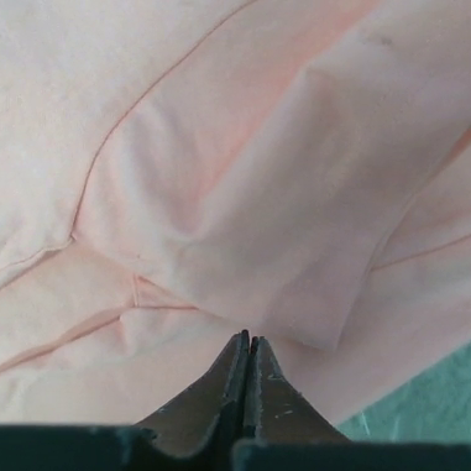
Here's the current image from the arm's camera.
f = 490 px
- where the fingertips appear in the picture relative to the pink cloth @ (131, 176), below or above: below
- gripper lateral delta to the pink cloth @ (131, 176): 42 millimetres to the left
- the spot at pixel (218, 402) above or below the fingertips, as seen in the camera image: below
